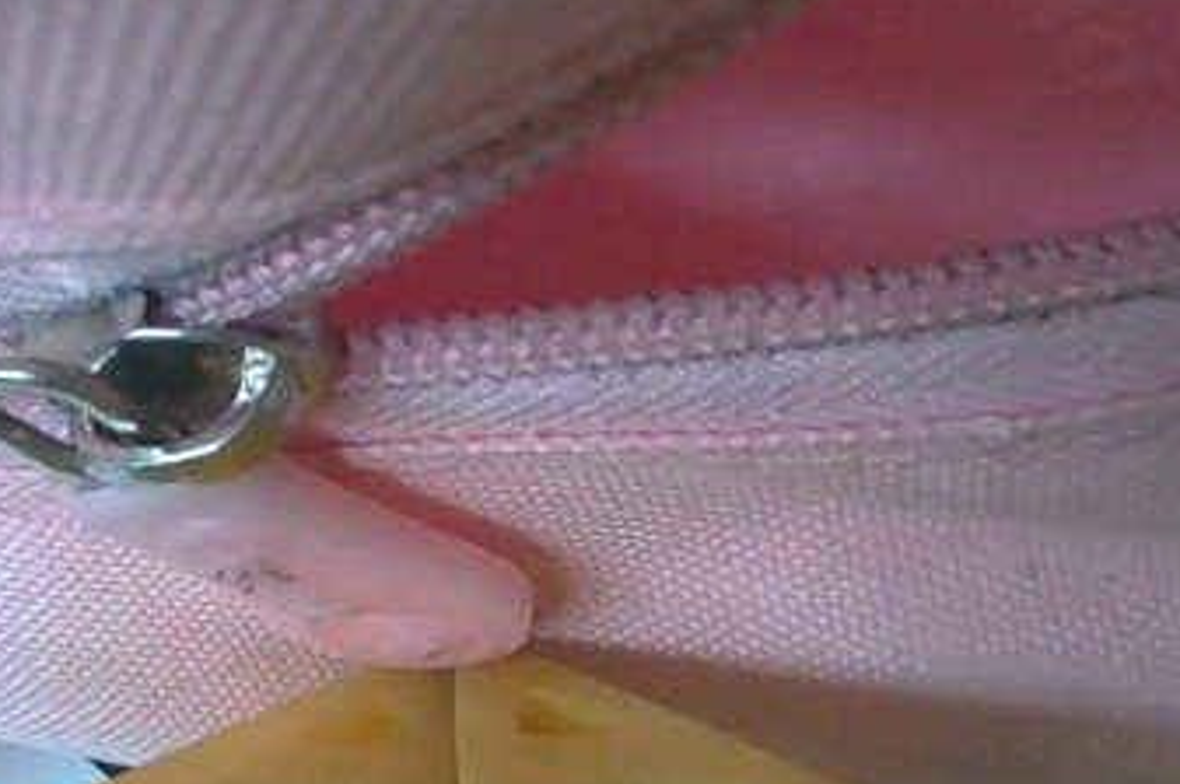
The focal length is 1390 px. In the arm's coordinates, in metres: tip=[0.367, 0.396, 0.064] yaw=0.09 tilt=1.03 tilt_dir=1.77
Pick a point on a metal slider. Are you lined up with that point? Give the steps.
Metal slider: at (131, 400)
Going straight down, the gripper lands at: (456, 731)
Gap right in the picture ~ -0.014 m
Gap up in the picture ~ 0.013 m
Picture right, in the arm's axes = (cos(yaw), sin(yaw)) = (cos(0.09), sin(0.09)) = (0.996, 0.090)
Picture up, in the arm's axes = (-sin(yaw), cos(yaw)) = (-0.090, 0.996)
Move = gap right * picture right + gap up * picture up = -0.014 * (0.996, 0.090) + 0.013 * (-0.090, 0.996) = (-0.015, 0.012) m
Target = tip + move = (0.367, 0.396) + (-0.015, 0.012) = (0.352, 0.408) m
Length of the move = sqrt((-0.015)**2 + 0.012**2) = 0.019 m
Lined up (within 0.02 m)? 0.019 < 0.02, so yes
